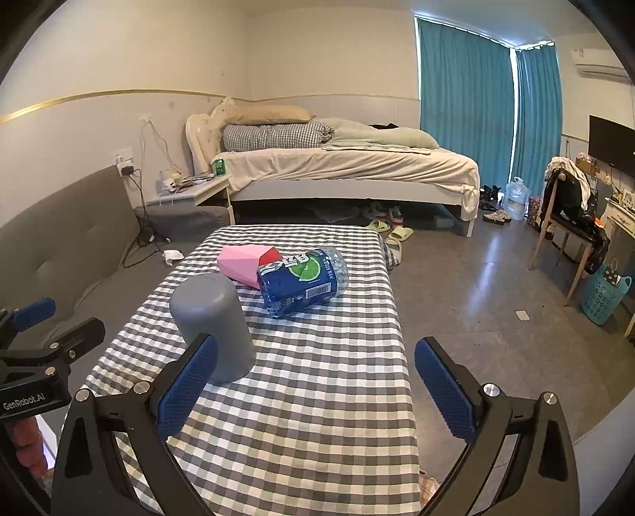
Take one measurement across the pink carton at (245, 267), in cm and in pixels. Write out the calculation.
Actual span ≈ 6.1 cm
Edges: (240, 282), (255, 244)
Span in the image = √((255 − 240)² + (282 − 244)²) = 41 px
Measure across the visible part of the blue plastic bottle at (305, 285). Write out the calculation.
Actual span ≈ 6.7 cm
Edges: (295, 255), (312, 304)
Span in the image = √((312 − 295)² + (304 − 255)²) = 52 px
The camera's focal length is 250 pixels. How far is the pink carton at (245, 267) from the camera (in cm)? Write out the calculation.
Depth = focal length × actual span ÷ span in the image = 250 × 6.1 ÷ 41 = 37.2 cm
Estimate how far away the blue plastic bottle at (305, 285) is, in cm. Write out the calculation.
Depth = focal length × actual span ÷ span in the image = 250 × 6.7 ÷ 52 = 32.2 cm
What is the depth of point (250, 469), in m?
0.15
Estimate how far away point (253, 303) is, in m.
0.34
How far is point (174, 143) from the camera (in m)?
1.36
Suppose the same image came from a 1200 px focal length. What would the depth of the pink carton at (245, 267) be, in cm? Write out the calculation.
Depth = focal length × actual span ÷ span in the image = 1200 × 6.1 ÷ 41 = 178.5 cm
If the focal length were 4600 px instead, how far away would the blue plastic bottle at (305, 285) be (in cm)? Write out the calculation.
Depth = focal length × actual span ÷ span in the image = 4600 × 6.7 ÷ 52 = 592.7 cm
